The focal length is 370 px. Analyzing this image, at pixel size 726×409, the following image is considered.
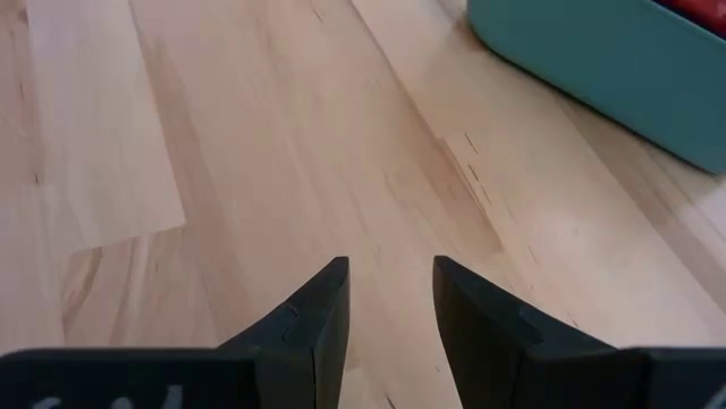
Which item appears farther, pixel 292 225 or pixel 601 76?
pixel 601 76

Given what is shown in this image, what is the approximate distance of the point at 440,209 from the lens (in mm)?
198

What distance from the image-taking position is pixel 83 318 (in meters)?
0.134

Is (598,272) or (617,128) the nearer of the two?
(598,272)

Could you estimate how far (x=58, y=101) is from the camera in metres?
0.174

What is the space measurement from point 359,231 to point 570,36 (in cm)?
19.8

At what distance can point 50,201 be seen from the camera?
0.151m

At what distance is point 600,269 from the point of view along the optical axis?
0.206 meters

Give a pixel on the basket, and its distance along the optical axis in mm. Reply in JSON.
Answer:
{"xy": [613, 57], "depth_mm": 239}

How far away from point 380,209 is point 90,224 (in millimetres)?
129

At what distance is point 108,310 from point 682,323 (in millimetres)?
283

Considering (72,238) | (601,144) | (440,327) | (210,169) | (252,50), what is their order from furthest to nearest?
1. (601,144)
2. (252,50)
3. (210,169)
4. (72,238)
5. (440,327)

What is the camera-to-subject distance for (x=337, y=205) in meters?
0.184

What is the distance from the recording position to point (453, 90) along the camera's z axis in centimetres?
24.9

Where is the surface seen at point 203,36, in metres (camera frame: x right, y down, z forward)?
(-0.092, -0.101, 0.218)

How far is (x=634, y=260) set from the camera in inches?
8.51

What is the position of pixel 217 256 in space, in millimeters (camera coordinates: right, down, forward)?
(-60, 22, 157)

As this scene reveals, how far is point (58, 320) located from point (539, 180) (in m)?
0.249
